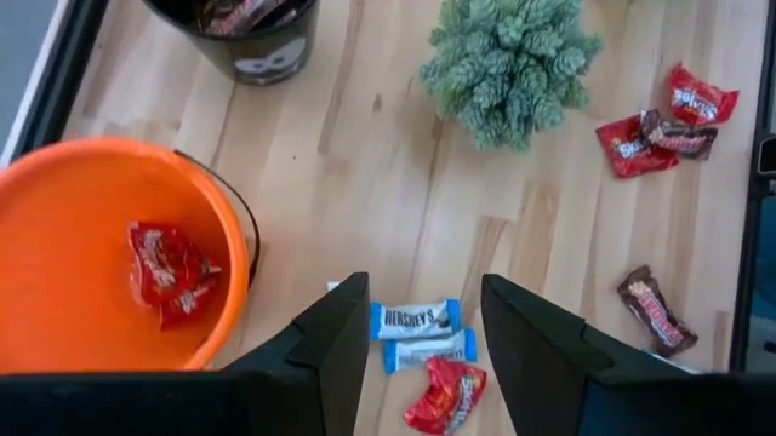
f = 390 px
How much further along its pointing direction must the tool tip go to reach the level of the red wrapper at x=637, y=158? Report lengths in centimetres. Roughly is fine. Around 34cm forward.
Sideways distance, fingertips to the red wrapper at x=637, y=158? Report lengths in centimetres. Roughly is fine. Close to 26cm right.
